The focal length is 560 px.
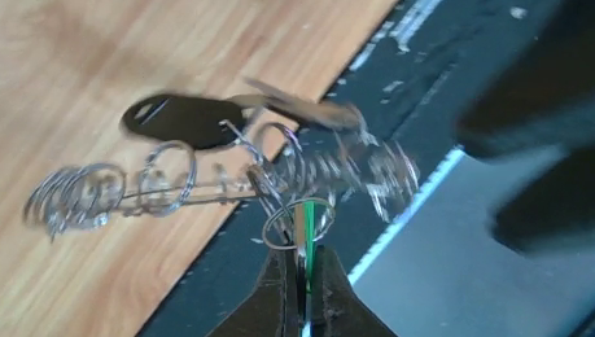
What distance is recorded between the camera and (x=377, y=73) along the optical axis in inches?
15.04

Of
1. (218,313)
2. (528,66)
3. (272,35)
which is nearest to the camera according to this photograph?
(528,66)

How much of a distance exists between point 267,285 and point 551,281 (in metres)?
0.538

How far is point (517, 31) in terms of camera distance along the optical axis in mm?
406

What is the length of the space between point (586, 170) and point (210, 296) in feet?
1.069

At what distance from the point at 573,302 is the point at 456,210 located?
243 mm

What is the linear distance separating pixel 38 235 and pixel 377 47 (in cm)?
24.7

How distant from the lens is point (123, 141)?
1.115 feet

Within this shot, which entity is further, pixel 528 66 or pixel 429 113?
pixel 429 113

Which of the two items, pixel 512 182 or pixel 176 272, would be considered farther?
pixel 512 182

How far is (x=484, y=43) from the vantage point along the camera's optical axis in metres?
0.401

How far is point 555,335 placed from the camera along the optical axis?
0.616 metres

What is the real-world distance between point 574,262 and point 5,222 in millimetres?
519

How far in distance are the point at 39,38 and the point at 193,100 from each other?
0.090 metres

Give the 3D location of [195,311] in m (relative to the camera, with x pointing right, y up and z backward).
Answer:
(-0.075, -0.106, -0.412)

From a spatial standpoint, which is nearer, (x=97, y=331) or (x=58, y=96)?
(x=58, y=96)

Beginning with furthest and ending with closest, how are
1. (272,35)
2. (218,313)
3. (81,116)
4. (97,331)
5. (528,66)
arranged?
(218,313) > (97,331) > (272,35) > (81,116) > (528,66)

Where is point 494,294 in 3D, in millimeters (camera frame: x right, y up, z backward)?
(193, -124, -540)

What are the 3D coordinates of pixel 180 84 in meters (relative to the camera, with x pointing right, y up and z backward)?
(-0.069, 0.050, -0.338)

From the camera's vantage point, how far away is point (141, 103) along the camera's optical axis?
33.4 cm

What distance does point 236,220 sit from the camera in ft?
1.283

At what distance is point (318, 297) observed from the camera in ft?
0.344

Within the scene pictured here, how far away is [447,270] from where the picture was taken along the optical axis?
498 mm
